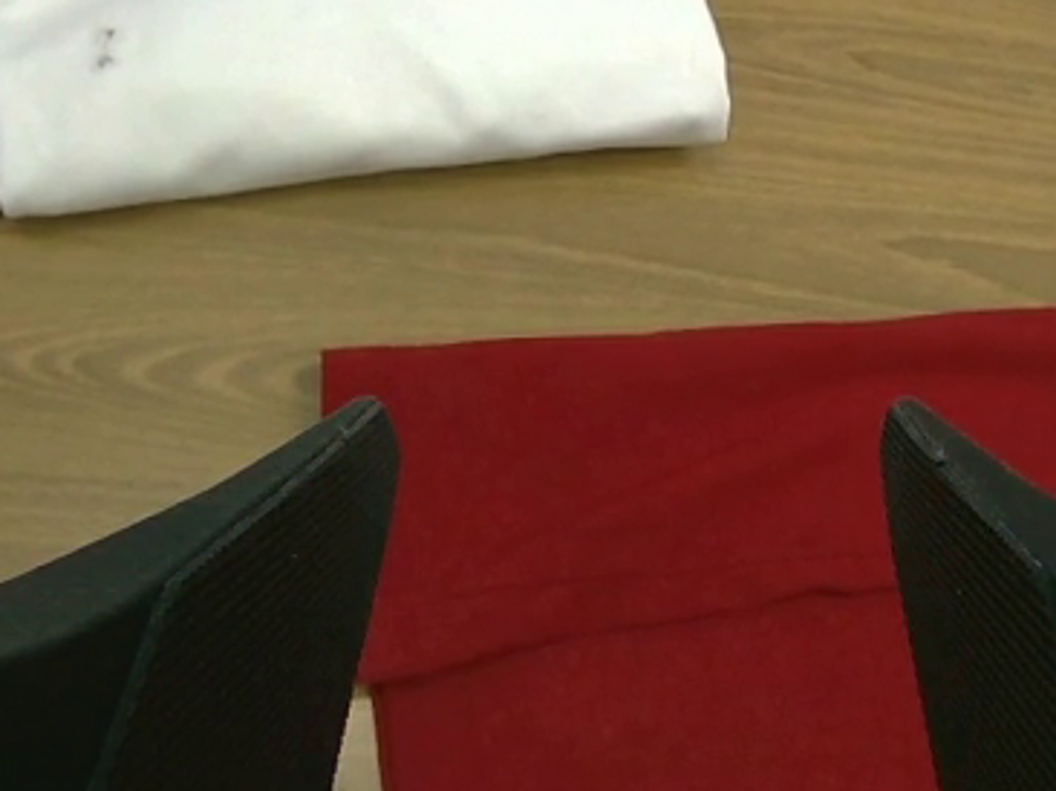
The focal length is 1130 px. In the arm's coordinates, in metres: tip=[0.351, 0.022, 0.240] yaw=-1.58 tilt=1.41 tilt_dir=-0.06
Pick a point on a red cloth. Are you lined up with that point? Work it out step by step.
Red cloth: pixel (644, 685)
Where the gripper would land, going straight down: (473, 708)
Error right in the picture ≈ 0.052 m
Error up in the picture ≈ 0.009 m
Picture right, in the arm's axes = (cos(yaw), sin(yaw)) = (cos(-1.58), sin(-1.58)) = (-0.009, -1.000)
Picture up, in the arm's axes = (-sin(yaw), cos(yaw)) = (1.000, -0.009)
Move = error right × picture right + error up × picture up = 0.052 × (-0.009, -1.000) + 0.009 × (1.000, -0.009) = (0.009, -0.052) m
New position = tip + move = (0.351, 0.022) + (0.009, -0.052) = (0.360, -0.030) m
Distance to move = √(0.009² + (-0.052)²) = 0.053 m
Lined up (within 0.02 m)? 0.053 ≥ 0.02, so no
